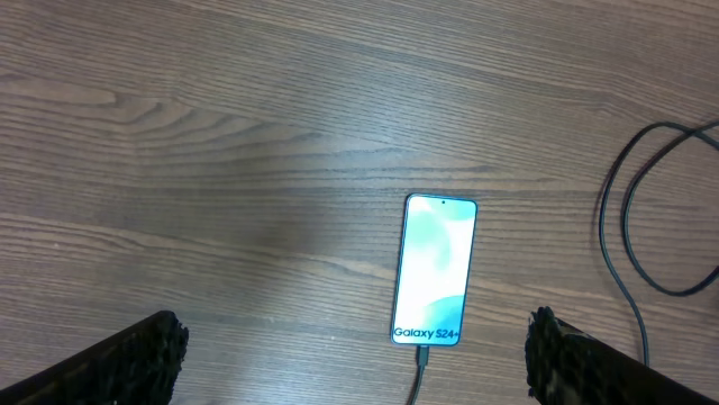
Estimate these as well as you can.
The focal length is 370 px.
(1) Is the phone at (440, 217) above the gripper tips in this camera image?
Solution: Yes.
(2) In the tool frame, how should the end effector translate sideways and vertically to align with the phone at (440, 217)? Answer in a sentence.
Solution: Aligning the claw with the phone at (440, 217) in the gripper frame takes 8 centimetres right and 11 centimetres down.
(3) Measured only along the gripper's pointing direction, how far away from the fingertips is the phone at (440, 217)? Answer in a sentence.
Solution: Along the tool axis, the phone at (440, 217) sits beyond the tool tip by 26 centimetres.
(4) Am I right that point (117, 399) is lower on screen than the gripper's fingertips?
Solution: Yes.
